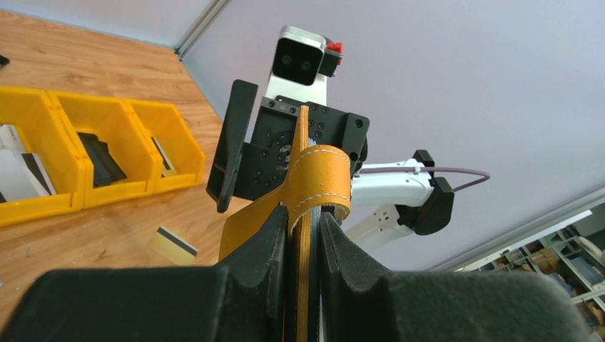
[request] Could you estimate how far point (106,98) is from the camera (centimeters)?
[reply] 53 cm, roughly.
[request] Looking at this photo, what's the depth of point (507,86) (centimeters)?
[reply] The depth is 73 cm.
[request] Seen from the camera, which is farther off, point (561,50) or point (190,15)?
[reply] Point (190,15) is the more distant one.
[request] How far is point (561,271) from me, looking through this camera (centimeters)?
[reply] Close to 463 cm.
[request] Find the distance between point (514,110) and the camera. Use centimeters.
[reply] Close to 73 cm.
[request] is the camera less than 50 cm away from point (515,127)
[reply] Nope.
